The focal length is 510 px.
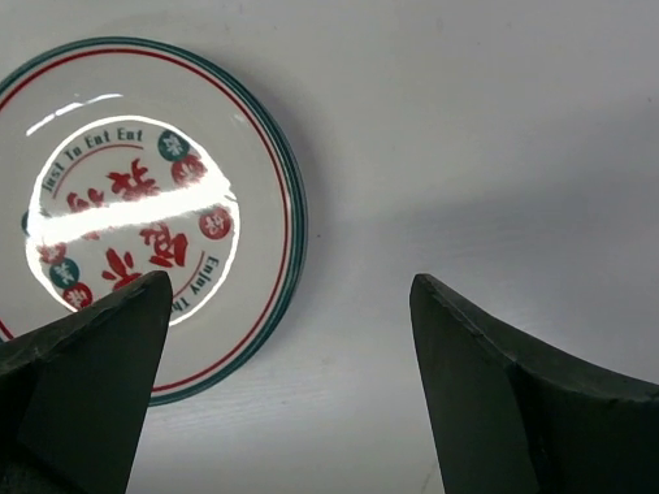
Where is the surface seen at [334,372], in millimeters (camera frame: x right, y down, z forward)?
(3, 74, 309)

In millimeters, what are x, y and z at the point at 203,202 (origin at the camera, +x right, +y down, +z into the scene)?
(-72, -26, 288)

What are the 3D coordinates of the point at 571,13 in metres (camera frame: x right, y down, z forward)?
(0.130, -0.126, 0.272)

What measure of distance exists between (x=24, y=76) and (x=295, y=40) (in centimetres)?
15.0

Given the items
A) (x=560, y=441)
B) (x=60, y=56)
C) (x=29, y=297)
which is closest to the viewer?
(x=560, y=441)

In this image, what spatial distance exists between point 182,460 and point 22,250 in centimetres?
16.3

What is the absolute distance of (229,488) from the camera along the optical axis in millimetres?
324

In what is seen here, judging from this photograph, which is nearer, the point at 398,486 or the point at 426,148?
the point at 426,148

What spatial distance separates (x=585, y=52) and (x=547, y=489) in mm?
270

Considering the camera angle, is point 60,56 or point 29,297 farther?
point 29,297

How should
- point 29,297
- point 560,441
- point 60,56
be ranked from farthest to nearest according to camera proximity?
point 29,297
point 60,56
point 560,441

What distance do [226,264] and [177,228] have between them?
0.04m

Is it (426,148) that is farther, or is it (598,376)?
(426,148)

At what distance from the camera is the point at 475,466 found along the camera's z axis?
0.10m

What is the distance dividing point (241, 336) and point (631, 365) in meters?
0.22

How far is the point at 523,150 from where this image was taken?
283mm

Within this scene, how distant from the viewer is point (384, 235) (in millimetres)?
295

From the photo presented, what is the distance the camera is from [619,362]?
295mm

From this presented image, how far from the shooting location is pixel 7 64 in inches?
11.74

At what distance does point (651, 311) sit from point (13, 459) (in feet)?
1.02

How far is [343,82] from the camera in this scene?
286 millimetres

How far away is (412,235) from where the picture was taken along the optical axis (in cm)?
29.4

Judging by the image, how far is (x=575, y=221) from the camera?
0.29 m
